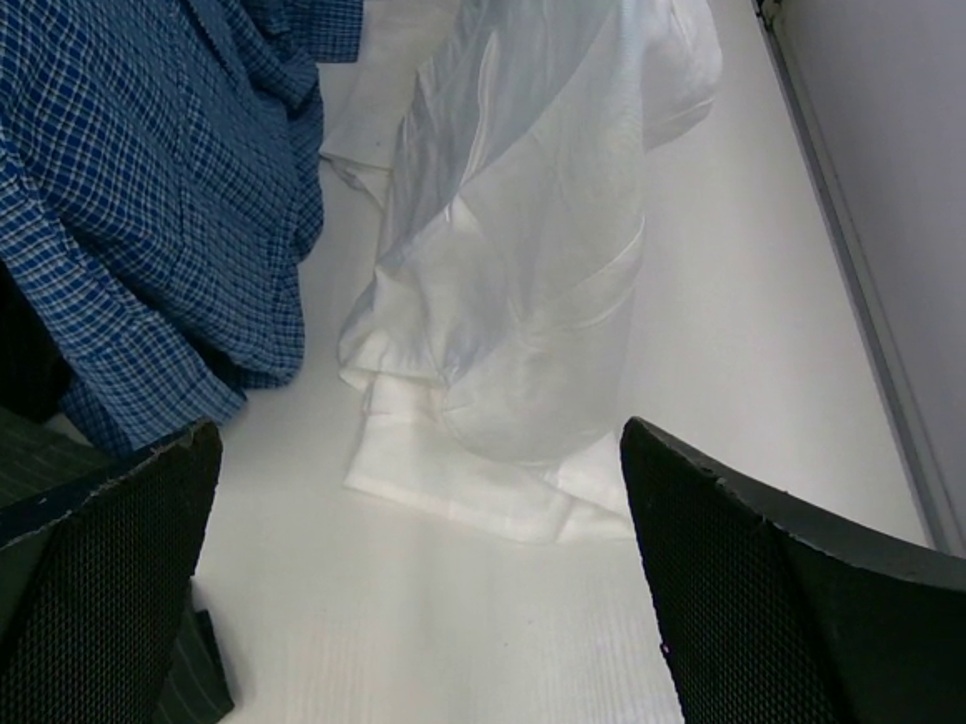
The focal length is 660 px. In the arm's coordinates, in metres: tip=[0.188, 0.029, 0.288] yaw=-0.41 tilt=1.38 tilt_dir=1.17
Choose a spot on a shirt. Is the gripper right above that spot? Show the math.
Shirt: pixel (124, 89)
Where the gripper would land: (451, 599)
Gap right in the picture ≈ -0.118 m
Gap up in the picture ≈ 0.154 m
Picture right, in the arm's axes = (cos(yaw), sin(yaw)) = (cos(-0.41), sin(-0.41)) = (0.917, -0.399)
Picture up, in the arm's axes = (-sin(yaw), cos(yaw)) = (0.399, 0.917)
Move = gap right × picture right + gap up × picture up = -0.118 × (0.917, -0.399) + 0.154 × (0.399, 0.917) = (-0.047, 0.188) m
Target = tip + move = (0.188, 0.029) + (-0.047, 0.188) = (0.141, 0.217) m
Distance to move = √((-0.047)² + 0.188²) = 0.194 m
Lined up (within 0.02 m)? 0.194 ≥ 0.02, so no
